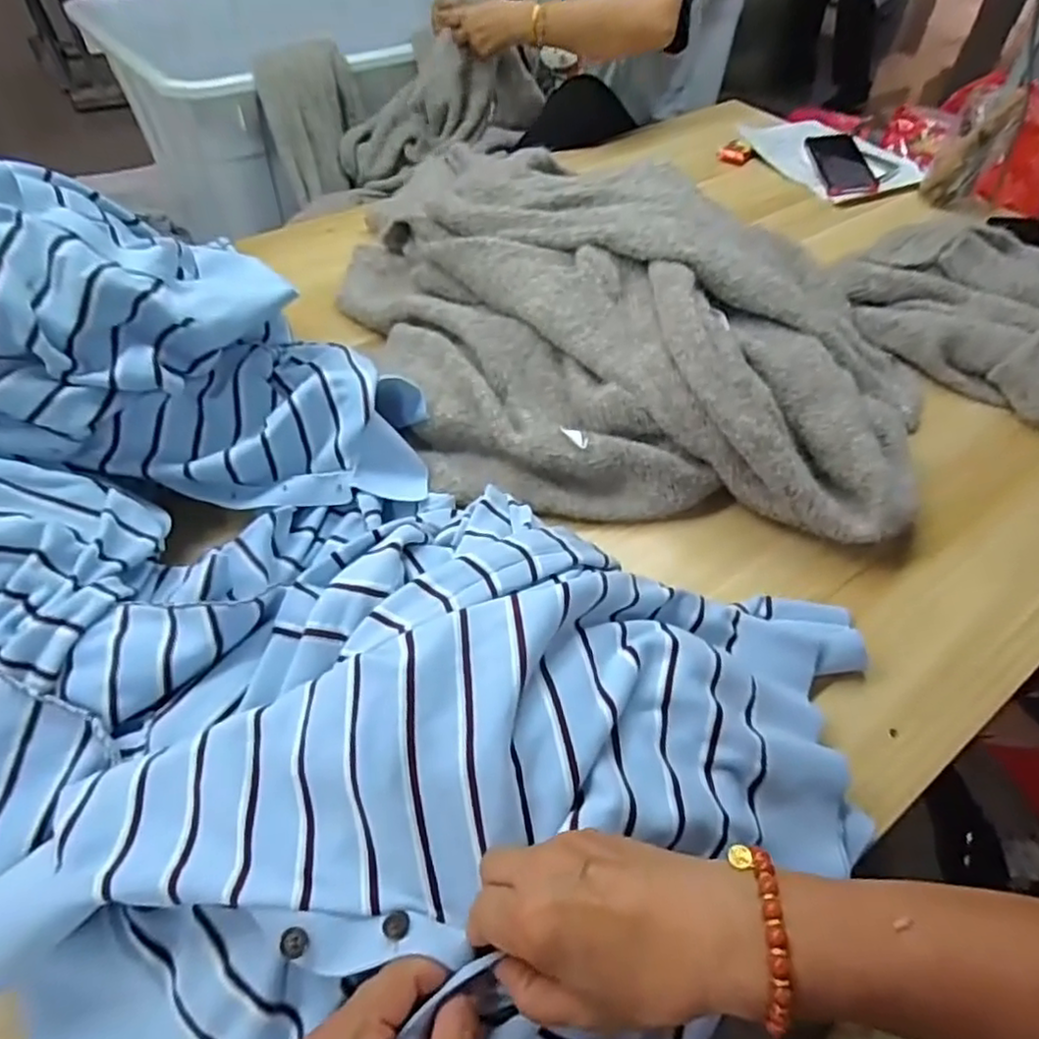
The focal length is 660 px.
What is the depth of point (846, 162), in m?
1.081
